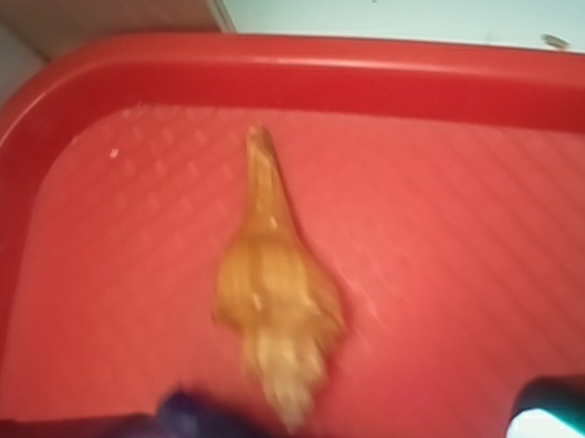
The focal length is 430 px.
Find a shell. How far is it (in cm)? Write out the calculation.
Location: (276, 290)
Edge pixels: (214, 305), (315, 261)
Size in the image = sqrt((315 - 214)^2 + (305 - 261)^2) = 110 px
True size ≈ 2.9 cm
Depth = focal length * true size / size in the image = 430 * 2.9 / 110 = 11.3 cm
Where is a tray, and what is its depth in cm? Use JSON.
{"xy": [503, 78], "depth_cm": 11.6}
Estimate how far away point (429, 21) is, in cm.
13.6
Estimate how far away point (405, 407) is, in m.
0.116
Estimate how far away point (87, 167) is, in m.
0.135
